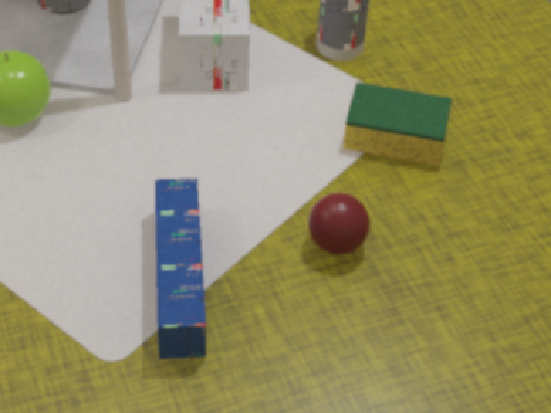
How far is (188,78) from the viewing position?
121.4 cm

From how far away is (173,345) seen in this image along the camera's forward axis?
38.13 inches

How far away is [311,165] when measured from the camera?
1153mm

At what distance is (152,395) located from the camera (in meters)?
0.957

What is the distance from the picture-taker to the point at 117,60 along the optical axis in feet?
3.833

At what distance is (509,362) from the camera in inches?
39.22

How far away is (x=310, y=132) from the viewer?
118.7 cm

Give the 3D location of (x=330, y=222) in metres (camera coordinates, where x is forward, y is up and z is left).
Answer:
(1.035, -0.014, -0.049)

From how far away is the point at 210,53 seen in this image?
3.906 ft

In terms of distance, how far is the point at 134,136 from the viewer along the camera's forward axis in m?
1.173
